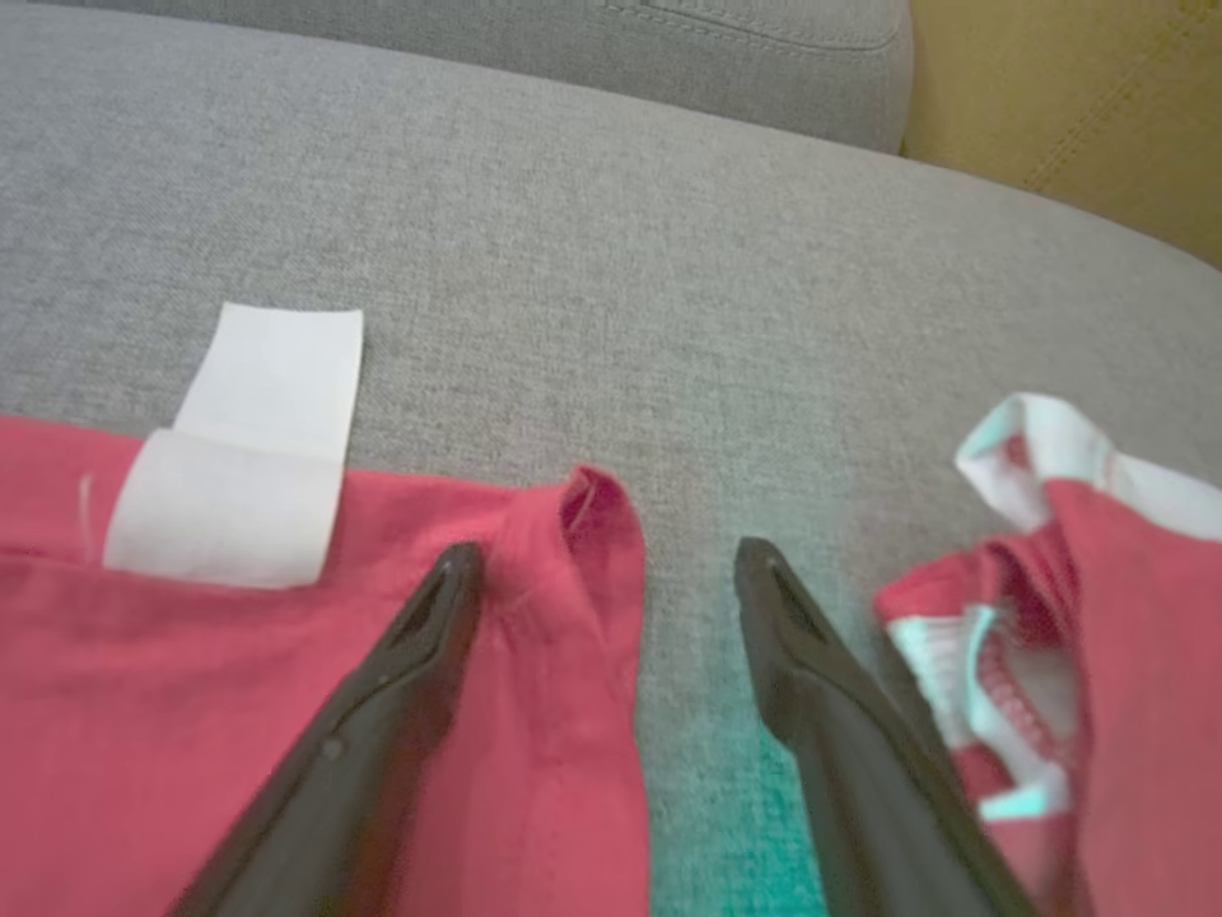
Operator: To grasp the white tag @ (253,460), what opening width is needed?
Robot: Around 29mm.
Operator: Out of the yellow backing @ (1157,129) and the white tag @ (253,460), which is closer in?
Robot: The white tag.
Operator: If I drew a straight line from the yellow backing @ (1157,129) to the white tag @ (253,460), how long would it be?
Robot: Around 405mm.
